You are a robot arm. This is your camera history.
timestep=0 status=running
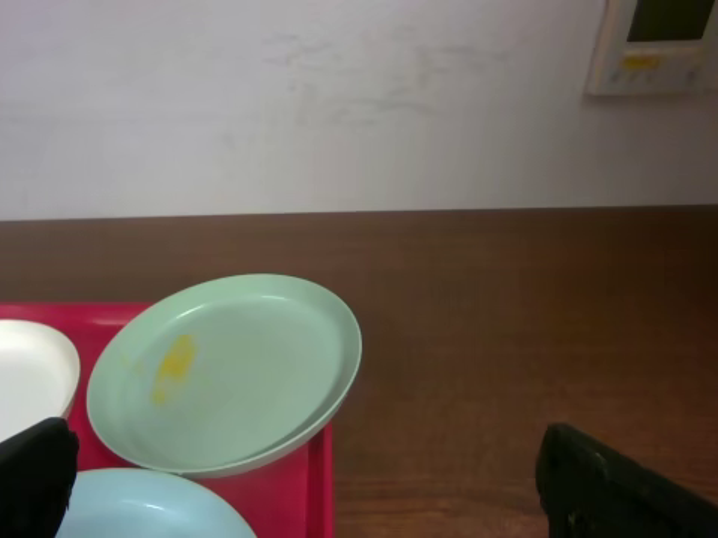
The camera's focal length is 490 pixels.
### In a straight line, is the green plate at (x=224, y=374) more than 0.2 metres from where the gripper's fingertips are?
Yes

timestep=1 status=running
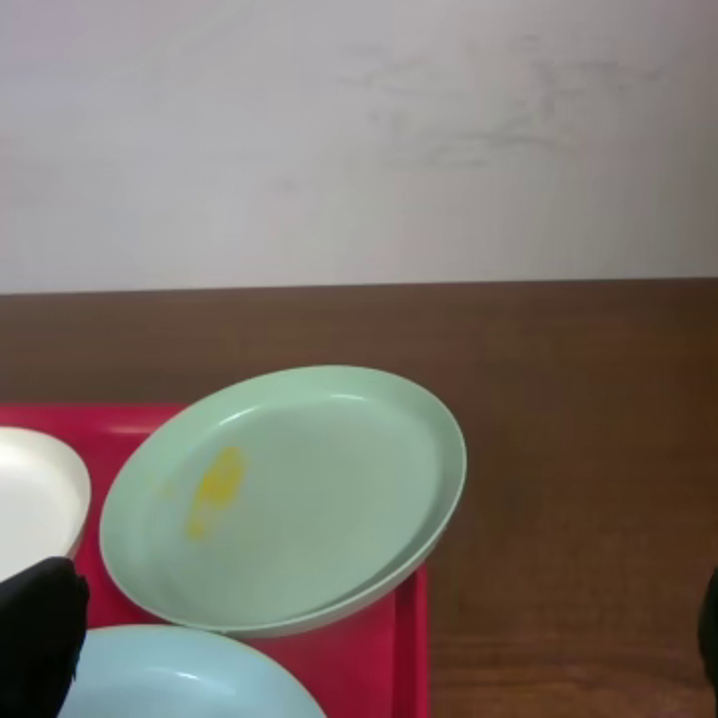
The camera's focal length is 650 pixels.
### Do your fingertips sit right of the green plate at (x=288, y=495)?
Yes

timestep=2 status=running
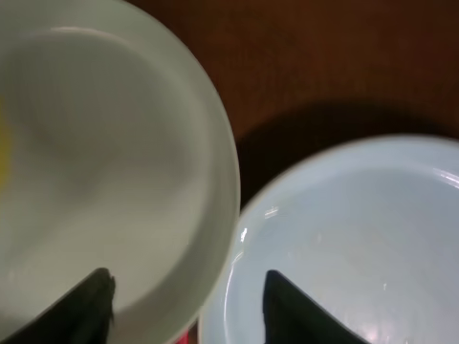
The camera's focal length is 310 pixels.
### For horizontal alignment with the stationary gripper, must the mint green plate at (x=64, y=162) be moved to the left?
No

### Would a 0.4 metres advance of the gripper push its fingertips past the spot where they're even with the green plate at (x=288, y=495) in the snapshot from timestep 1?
Yes

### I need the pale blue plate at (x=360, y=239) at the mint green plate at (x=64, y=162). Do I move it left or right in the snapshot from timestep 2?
Left

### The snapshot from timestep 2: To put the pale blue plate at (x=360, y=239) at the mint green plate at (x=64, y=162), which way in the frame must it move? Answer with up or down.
Up

